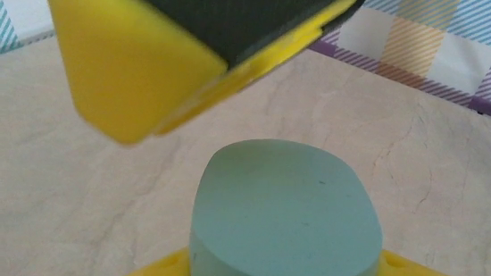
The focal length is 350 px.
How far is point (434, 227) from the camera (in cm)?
36.3
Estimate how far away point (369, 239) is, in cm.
6.7
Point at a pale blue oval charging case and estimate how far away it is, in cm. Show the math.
Location: (287, 238)
Edges: (190, 245), (381, 245)
Apparent span = 381 − 190 = 191 px
Physical span ≈ 3.6 cm
Depth = focal length × physical span / apparent span = 350 × 3.6 / 191 = 6.6 cm
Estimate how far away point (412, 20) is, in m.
0.593
